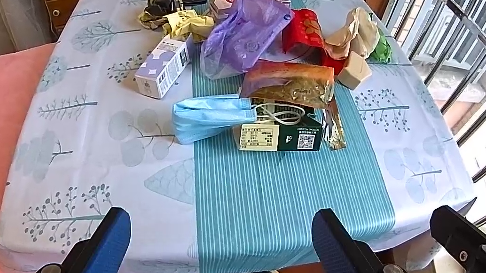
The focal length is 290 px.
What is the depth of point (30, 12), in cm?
108.3
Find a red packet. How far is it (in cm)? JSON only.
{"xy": [307, 32], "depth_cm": 38.5}
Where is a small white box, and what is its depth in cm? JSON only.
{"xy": [163, 67], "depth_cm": 34.6}
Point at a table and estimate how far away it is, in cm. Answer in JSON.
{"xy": [246, 208], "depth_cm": 28.5}
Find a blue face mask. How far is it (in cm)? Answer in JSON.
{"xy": [208, 119], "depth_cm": 27.6}
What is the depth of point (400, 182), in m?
0.301
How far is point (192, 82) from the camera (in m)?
0.383
